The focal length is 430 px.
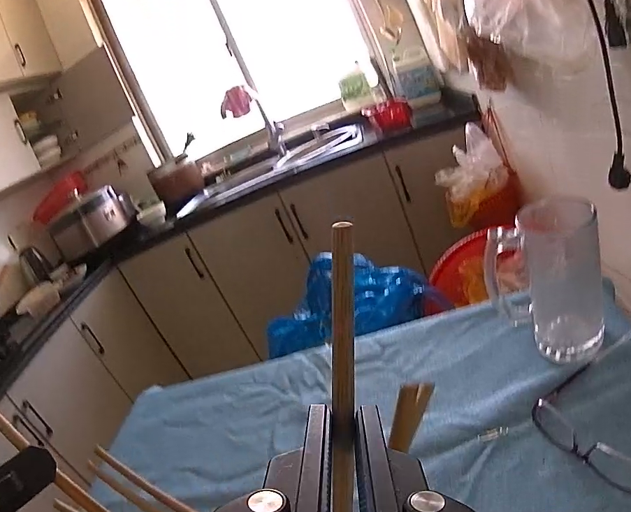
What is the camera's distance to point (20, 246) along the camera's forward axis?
1674 mm

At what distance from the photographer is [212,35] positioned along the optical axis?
5.851 feet

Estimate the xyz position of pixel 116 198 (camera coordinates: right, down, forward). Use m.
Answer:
(-0.822, -0.256, 1.636)

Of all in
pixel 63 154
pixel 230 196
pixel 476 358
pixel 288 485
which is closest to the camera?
pixel 288 485

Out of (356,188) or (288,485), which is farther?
(356,188)

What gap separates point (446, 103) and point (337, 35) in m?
0.624

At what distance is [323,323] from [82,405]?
861 millimetres

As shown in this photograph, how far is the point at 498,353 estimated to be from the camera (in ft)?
1.418

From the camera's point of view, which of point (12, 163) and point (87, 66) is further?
point (87, 66)

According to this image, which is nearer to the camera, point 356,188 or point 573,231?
point 573,231

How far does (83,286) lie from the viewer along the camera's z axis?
1376mm

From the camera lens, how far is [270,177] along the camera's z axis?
1.485 meters

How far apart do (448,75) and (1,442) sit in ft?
6.103

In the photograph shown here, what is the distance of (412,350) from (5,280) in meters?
1.776

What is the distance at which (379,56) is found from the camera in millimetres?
1674

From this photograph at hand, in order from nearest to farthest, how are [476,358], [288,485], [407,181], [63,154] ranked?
[288,485] → [476,358] → [407,181] → [63,154]

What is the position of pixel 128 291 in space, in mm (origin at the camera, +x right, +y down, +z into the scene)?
(-749, 127, 1605)

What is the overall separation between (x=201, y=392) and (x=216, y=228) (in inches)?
38.00

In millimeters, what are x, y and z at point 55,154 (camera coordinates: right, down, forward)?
(-1270, -529, 1792)

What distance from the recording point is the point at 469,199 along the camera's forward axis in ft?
3.637

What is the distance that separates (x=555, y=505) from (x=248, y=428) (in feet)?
1.158

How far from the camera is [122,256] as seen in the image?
1566 millimetres

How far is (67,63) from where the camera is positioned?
5.704 ft
